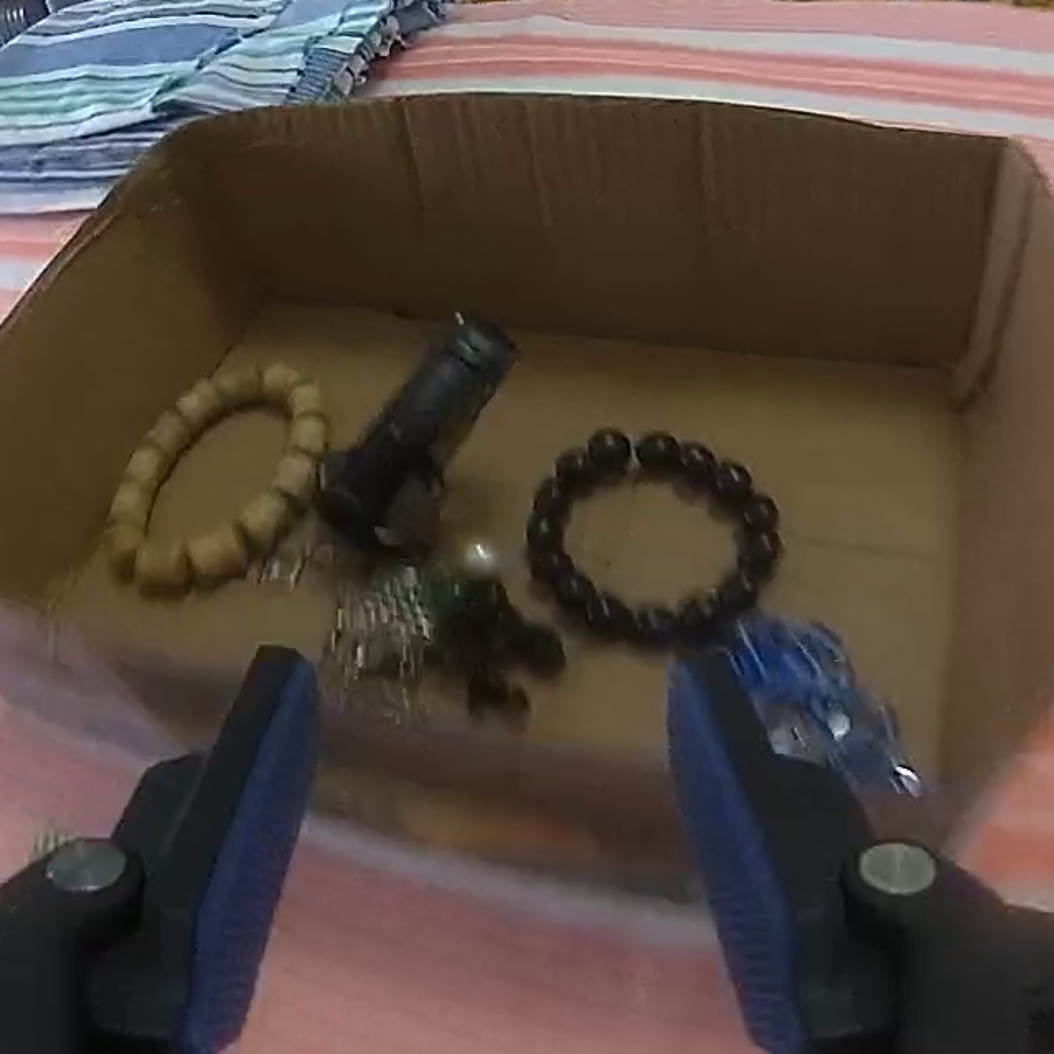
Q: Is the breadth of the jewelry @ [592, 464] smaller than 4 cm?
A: No.
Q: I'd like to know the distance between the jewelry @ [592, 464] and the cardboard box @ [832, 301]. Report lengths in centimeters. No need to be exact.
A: 10
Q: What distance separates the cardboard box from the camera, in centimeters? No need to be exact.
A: 32
